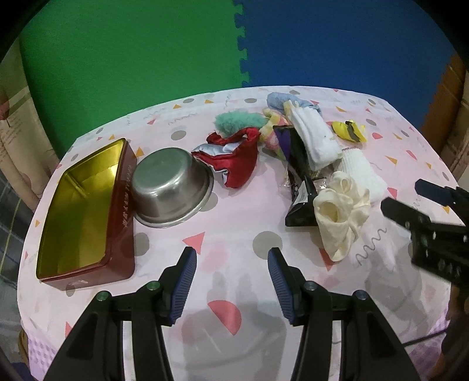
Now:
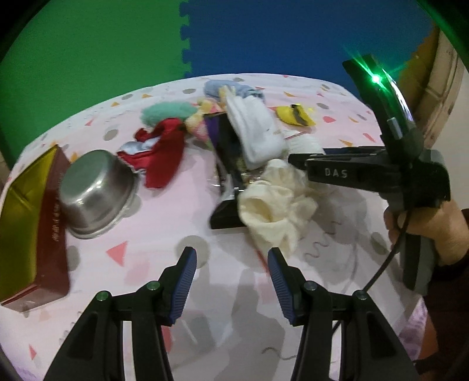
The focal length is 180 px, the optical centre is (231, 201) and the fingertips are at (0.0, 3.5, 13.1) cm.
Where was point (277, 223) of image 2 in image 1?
[342, 224]
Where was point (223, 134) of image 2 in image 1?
[294, 146]
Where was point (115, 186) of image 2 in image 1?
[192, 182]
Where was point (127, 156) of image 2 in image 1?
[205, 157]
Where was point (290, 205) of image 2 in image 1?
[350, 211]
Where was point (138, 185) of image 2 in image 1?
[214, 184]
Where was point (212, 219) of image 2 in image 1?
[287, 218]
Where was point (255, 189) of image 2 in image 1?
[326, 195]
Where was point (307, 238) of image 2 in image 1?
[358, 241]
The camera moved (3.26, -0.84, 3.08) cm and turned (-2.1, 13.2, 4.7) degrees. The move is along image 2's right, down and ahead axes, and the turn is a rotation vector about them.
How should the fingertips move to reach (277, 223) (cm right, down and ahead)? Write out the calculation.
Match in image 1: (342, 224)
Lens distortion: too large to triangulate
Depth ≈ 12.6 cm
Right of the camera = (x − centre x) × depth / focal length = (277 − 231) × 12.6 / 180 = 3.2 cm
Down from the camera = (y − centre y) × depth / focal length = (223 − 201) × 12.6 / 180 = 1.5 cm
From the fingertips = (right, down, depth) − fingertips = (3.2, 1.5, 12.6) − (0.0, 3.5, 13.1) = (3.2, -2.0, -0.5) cm
Would the fingertips close on that exact spot? no
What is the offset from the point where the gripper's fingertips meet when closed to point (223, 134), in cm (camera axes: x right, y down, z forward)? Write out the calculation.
Match in image 1: (294, 146)
Lens distortion: too large to triangulate
Depth ≈ 17.8 cm
Right of the camera ≈ -0.8 cm
Down from the camera ≈ -7.0 cm
From the fingertips = (right, down, depth) − fingertips = (-0.8, -7.0, 17.8) − (0.0, 3.5, 13.1) = (-0.8, -10.5, 4.7) cm
Would the fingertips close on that exact spot? no
